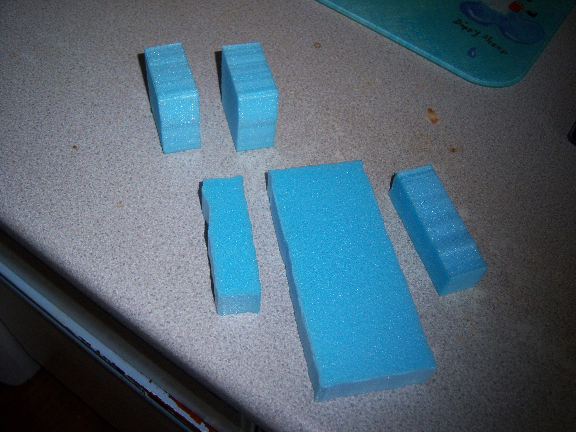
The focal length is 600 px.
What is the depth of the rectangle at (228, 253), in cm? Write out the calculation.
Edge pixels: (221, 178), (240, 312)
Actual span ≈ 10.4 cm
Span in pixels = √((240 − 221)² + (312 − 178)²) = 135 px
Depth = focal length × actual span / span in pixels = 600 × 10.4 / 135 = 46.2 cm
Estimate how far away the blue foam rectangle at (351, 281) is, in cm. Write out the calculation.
Edge pixels: (322, 164), (377, 390)
Actual span ≈ 17.8 cm
Span in pixels = √((377 − 322)² + (390 − 164)²) = 233 px
Depth = focal length × actual span / span in pixels = 600 × 17.8 / 233 = 45.8 cm
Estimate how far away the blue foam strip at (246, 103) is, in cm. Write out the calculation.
Edge pixels: (243, 43), (258, 148)
Actual span ≈ 9.4 cm
Span in pixels = √((258 − 243)² + (148 − 43)²) = 106 px
Depth = focal length × actual span / span in pixels = 600 × 9.4 / 106 = 53.2 cm
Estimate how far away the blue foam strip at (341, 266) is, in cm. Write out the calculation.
Edge pixels: (322, 164), (377, 390)
Actual span ≈ 17.8 cm
Span in pixels = √((377 − 322)² + (390 − 164)²) = 233 px
Depth = focal length × actual span / span in pixels = 600 × 17.8 / 233 = 45.8 cm
